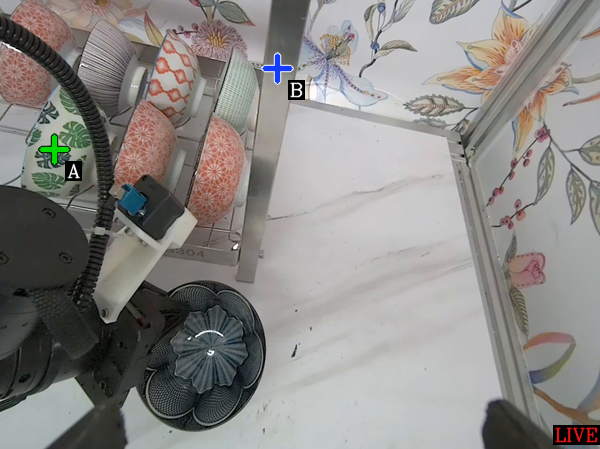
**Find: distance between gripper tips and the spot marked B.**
Something like 0.179 meters.

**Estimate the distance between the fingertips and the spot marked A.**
Looks like 0.342 meters.

